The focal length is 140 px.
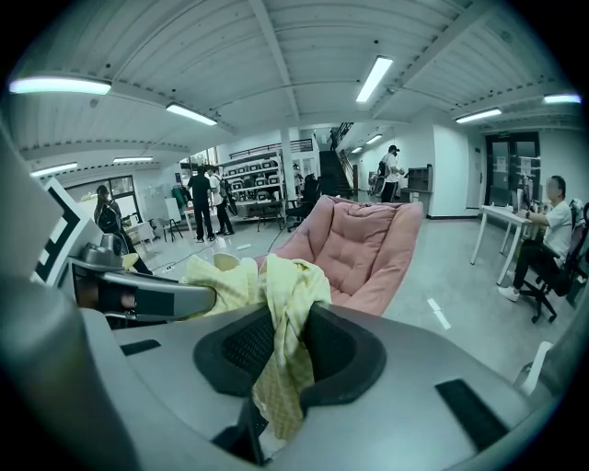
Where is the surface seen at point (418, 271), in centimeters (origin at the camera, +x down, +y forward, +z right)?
(43.3, 122.9, 140.7)

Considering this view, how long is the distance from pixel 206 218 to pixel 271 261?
334.0 cm

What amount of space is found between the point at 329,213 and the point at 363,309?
0.610 m

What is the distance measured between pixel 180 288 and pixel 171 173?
7321 millimetres

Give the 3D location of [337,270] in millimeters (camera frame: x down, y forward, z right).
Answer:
(206, 732, 242)

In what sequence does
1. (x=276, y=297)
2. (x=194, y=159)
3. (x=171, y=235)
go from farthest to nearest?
1. (x=194, y=159)
2. (x=171, y=235)
3. (x=276, y=297)

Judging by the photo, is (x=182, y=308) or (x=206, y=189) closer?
(x=182, y=308)

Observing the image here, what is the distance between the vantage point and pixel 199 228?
2.814 m

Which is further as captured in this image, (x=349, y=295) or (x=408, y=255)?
(x=349, y=295)

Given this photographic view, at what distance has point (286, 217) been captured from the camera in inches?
137.53

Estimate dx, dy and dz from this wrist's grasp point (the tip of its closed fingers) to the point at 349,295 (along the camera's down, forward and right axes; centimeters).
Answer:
(25.5, 52.0, 28.3)

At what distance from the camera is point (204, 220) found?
281.5 cm

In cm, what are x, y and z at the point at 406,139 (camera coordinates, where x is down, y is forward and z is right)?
(-265.4, 282.5, 318.0)

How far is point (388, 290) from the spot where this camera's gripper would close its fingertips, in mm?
446

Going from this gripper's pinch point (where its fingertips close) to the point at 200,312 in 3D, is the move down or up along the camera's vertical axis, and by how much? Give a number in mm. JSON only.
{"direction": "down", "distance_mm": 21}

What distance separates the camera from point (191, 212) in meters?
3.100

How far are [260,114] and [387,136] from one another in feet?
12.996

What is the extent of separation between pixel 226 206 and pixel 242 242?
1.145 meters

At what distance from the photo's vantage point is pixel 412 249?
42.3 centimetres

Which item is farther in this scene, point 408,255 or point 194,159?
point 194,159

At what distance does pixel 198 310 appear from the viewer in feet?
0.345

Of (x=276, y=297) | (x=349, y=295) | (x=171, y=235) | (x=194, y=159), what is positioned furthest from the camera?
(x=194, y=159)

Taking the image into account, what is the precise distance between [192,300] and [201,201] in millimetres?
3275

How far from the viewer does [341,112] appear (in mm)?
2911

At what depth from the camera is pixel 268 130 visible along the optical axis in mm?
3346

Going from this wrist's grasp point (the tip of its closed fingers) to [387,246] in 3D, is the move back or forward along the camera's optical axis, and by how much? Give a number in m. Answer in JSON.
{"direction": "forward", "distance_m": 0.414}

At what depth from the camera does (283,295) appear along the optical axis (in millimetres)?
92
